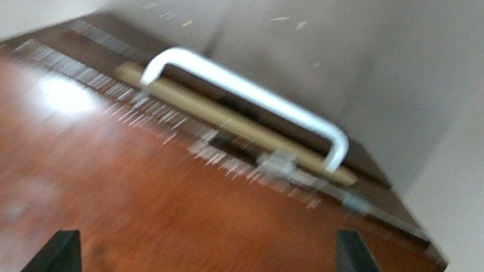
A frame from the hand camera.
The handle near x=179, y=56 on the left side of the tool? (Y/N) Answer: Y
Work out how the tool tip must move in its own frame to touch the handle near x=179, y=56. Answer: left: 3.1 cm, then up: 6.4 cm, then forward: 15.8 cm
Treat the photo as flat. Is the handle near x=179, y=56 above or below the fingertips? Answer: above
